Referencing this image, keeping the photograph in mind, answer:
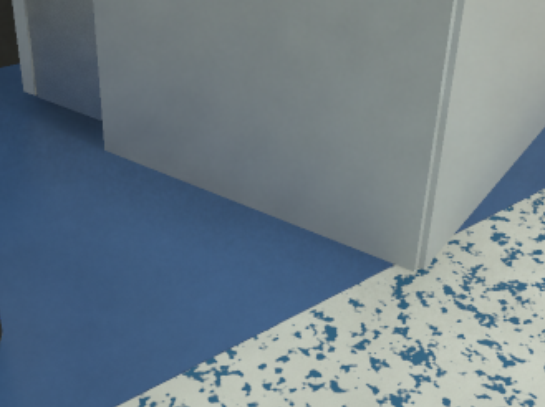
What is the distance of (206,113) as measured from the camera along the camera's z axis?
47.9cm

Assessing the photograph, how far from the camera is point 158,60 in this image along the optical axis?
482mm

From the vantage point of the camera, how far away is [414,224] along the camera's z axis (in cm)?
42.8

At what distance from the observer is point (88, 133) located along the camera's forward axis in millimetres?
569

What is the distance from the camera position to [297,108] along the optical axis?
0.44 meters

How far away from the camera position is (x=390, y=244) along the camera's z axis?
17.46 inches

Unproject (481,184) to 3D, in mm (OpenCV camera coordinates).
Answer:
(129, -12, 493)

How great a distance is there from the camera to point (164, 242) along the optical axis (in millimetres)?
459

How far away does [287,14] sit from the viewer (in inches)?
16.32

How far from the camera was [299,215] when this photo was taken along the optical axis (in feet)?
1.55
